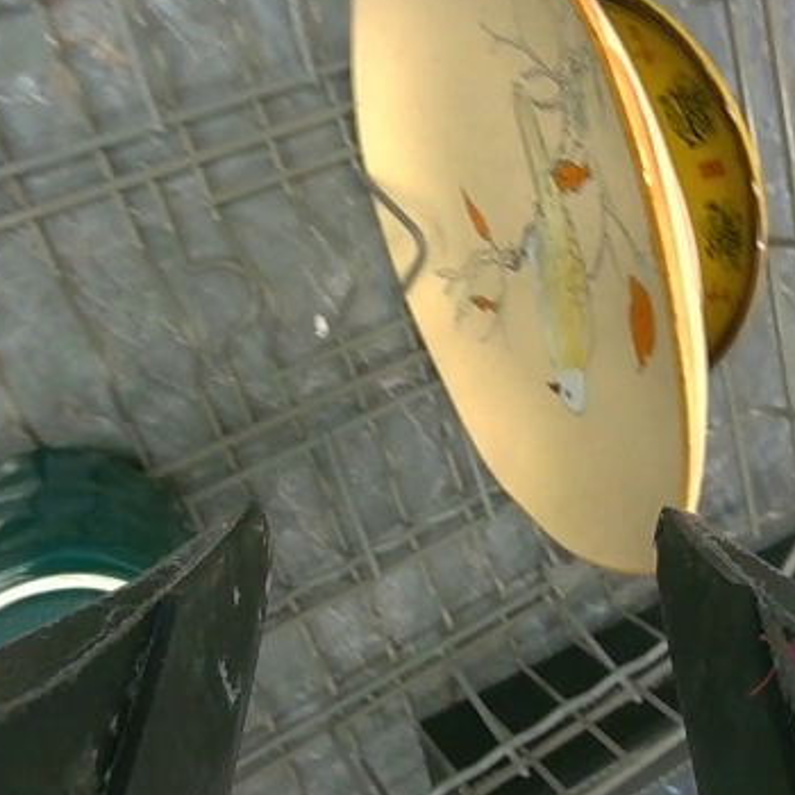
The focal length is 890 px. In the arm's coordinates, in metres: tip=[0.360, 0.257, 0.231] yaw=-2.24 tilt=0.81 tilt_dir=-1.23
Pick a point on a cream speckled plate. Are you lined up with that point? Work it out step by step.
Cream speckled plate: at (509, 130)
Where the gripper would land, going straight down: (185, 362)
Offset right in the picture ≈ 0.075 m
Offset up in the picture ≈ 0.076 m
Picture right, in the arm's axes = (cos(yaw), sin(yaw)) = (cos(-2.24), sin(-2.24)) = (-0.620, -0.784)
Picture up, in the arm's axes = (-sin(yaw), cos(yaw)) = (0.784, -0.620)
Move = offset right · picture right + offset up · picture up = 0.075 · (-0.620, -0.784) + 0.076 · (0.784, -0.620) = (0.013, -0.106) m
Goal = tip + move = (0.360, 0.257) + (0.013, -0.106) = (0.373, 0.151) m
Distance to move = √(0.013² + (-0.106)²) = 0.107 m
Lined up (within 0.02 m)? 0.107 ≥ 0.02, so no
